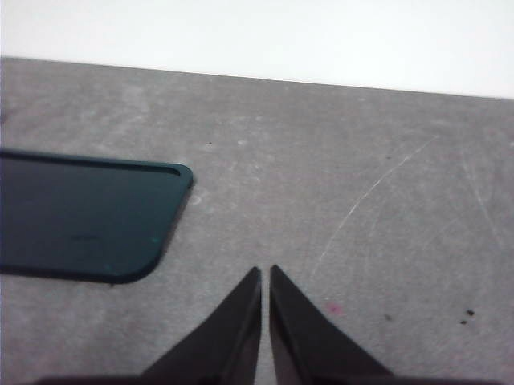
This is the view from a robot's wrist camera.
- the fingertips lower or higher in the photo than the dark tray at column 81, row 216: Lower.
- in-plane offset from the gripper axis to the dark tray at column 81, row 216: 15.8 cm left, then 6.3 cm down.
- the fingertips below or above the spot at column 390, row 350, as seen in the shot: Above.
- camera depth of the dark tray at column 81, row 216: 31.6 cm.
